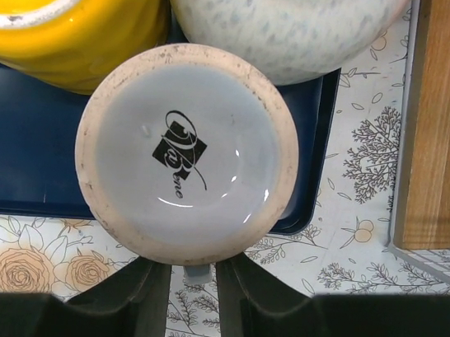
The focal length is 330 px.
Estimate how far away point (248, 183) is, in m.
0.100
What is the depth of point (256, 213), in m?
0.098
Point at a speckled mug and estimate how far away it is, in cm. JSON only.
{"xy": [296, 39], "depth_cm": 10.4}
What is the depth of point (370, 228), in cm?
20.3
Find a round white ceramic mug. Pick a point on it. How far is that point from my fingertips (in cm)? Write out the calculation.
Where the fingertips would meet: pixel (193, 239), depth: about 14.9 cm
Round white ceramic mug: pixel (188, 144), depth: about 10.1 cm
Ahead = object depth - fingertip depth = 10.1 - 14.9 = -4.8 cm
Right of the fingertips: about -0.1 cm
Down from the fingertips: about -3.5 cm
Distance = sqrt(ahead^2 + right^2 + down^2) = sqrt((-4.8)^2 + (-0.1)^2 + (-3.5)^2) = 5.9 cm
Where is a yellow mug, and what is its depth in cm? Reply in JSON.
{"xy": [65, 40], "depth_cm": 10.2}
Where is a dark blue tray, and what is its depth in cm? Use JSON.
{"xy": [7, 125], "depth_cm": 18.4}
